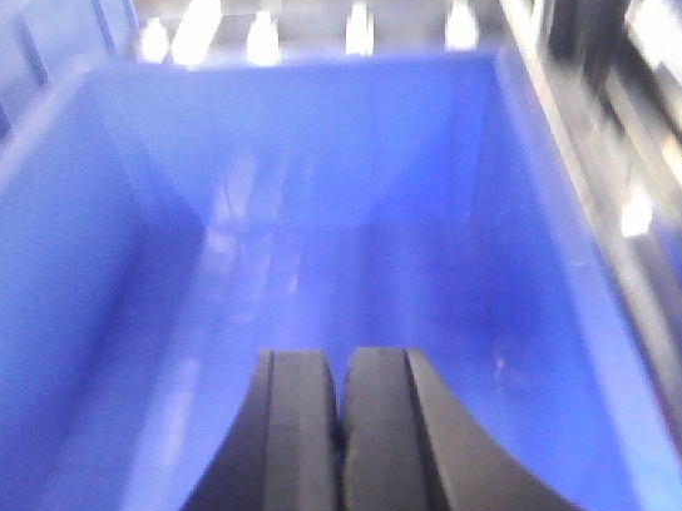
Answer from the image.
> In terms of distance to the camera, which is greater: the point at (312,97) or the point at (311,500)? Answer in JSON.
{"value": "point at (312,97)"}
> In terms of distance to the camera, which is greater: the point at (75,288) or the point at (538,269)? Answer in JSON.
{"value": "point at (75,288)"}
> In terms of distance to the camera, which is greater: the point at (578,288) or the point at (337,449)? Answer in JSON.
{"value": "point at (578,288)"}
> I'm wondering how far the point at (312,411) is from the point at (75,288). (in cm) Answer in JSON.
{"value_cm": 41}
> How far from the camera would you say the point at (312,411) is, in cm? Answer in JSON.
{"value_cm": 10}
